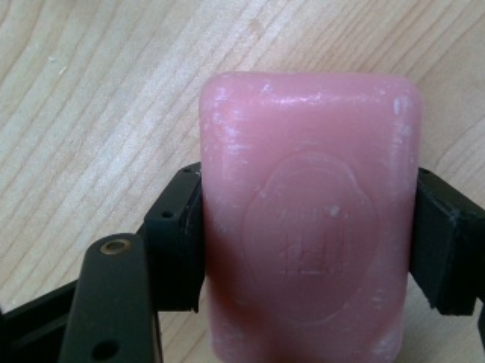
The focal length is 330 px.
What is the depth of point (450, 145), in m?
0.10
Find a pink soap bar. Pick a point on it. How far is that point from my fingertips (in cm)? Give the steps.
Where the fingertips would meet: at (297, 187), depth ~ 11.2 cm
Pink soap bar: at (309, 135), depth ~ 6.6 cm
Forward = object depth - fingertip depth = 6.6 - 11.2 = -4.6 cm
Right of the fingertips ~ -0.2 cm
Down from the fingertips ~ -1.1 cm
Straight-line distance = sqrt(forward**2 + right**2 + down**2) = sqrt((-4.6)**2 + (-0.2)**2 + (-1.1)**2) = 4.7 cm
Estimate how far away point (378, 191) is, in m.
0.07
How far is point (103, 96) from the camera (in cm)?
10.0
